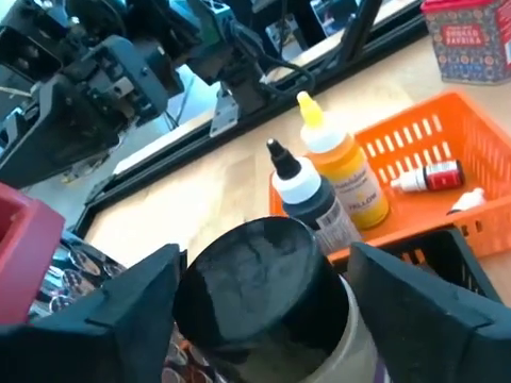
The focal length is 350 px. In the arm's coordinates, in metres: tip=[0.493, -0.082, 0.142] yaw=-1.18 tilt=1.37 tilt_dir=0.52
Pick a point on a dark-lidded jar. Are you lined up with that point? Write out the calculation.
Dark-lidded jar: pixel (262, 287)
Spot straight below the gripper: below the image
Gap right in the image ≈ 0.004 m
Gap up in the image ≈ -0.022 m (as if seen from straight overhead; perspective puts the point's pixel above the landing spot)
Image right, in the arm's axes = (cos(yaw), sin(yaw)) = (cos(-1.18), sin(-1.18)) = (0.381, -0.925)
Image up, in the arm's axes = (-sin(yaw), cos(yaw)) = (0.925, 0.381)
Move = gap right × image right + gap up × image up = 0.004 × (0.381, -0.925) + (-0.022) × (0.925, 0.381) = (-0.019, -0.012) m
Target = tip + move = (0.493, -0.082) + (-0.019, -0.012) = (0.474, -0.094) m
Distance to move = √((-0.019)² + (-0.012)²) = 0.022 m
Lined up (within 0.02 m)? 0.022 ≥ 0.02, so no
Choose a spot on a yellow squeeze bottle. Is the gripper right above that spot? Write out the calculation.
Yellow squeeze bottle: pixel (346, 171)
Spot straight below the gripper: below the image
Gap right in the image ≈ 0.036 m
Gap up in the image ≈ 0.124 m
Image right, in the arm's axes = (cos(yaw), sin(yaw)) = (cos(-1.18), sin(-1.18)) = (0.381, -0.925)
Image up, in the arm's axes = (-sin(yaw), cos(yaw)) = (0.925, 0.381)
Move = gap right × image right + gap up × image up = 0.036 × (0.381, -0.925) + 0.124 × (0.925, 0.381) = (0.128, 0.014) m
Target = tip + move = (0.493, -0.082) + (0.128, 0.014) = (0.621, -0.068) m
Distance to move = √(0.128² + 0.014²) = 0.129 m
Lined up (within 0.02 m)? 0.129 ≥ 0.02, so no
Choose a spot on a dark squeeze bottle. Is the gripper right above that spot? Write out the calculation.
Dark squeeze bottle: pixel (307, 197)
Spot straight below the gripper: below the image
Gap right in the image ≈ 0.009 m
Gap up in the image ≈ 0.092 m
Image right, in the arm's axes = (cos(yaw), sin(yaw)) = (cos(-1.18), sin(-1.18)) = (0.381, -0.925)
Image up, in the arm's axes = (-sin(yaw), cos(yaw)) = (0.925, 0.381)
Move = gap right × image right + gap up × image up = 0.009 × (0.381, -0.925) + 0.092 × (0.925, 0.381) = (0.089, 0.027) m
Target = tip + move = (0.493, -0.082) + (0.089, 0.027) = (0.582, -0.055) m
Distance to move = √(0.089² + 0.027²) = 0.093 m
Lined up (within 0.02 m)? 0.093 ≥ 0.02, so no
